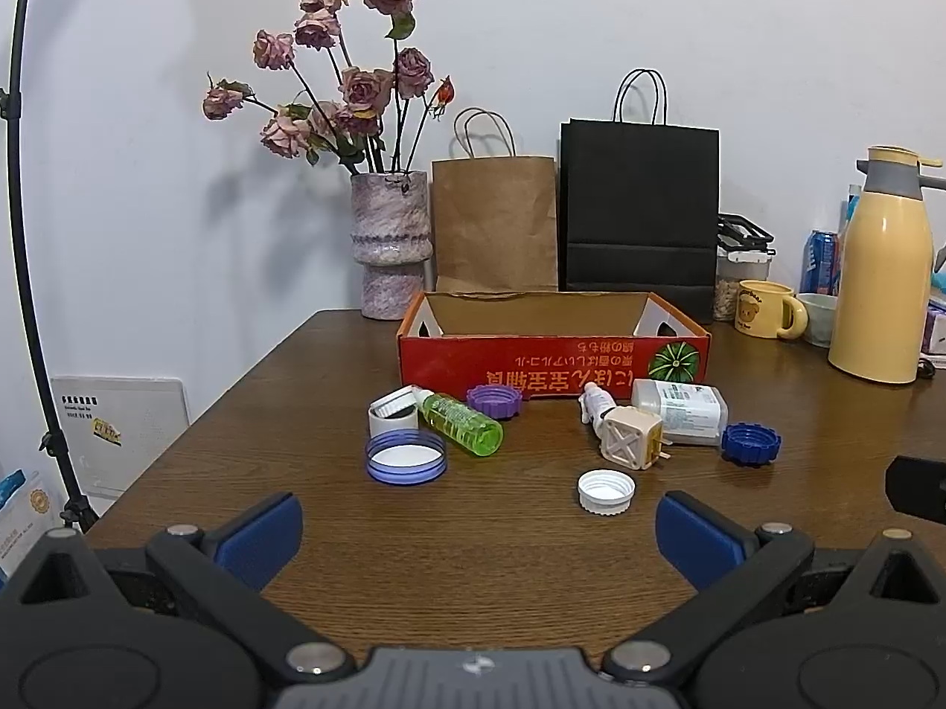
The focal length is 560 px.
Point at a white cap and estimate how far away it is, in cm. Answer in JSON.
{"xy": [606, 490], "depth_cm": 38.3}
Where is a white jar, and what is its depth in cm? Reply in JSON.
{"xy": [391, 408], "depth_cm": 47.4}
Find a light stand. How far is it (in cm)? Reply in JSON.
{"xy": [16, 197], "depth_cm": 61.4}
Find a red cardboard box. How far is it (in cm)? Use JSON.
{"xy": [556, 365], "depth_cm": 56.0}
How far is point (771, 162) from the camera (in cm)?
90.0
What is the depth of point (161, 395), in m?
1.071
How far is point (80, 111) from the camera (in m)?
0.881
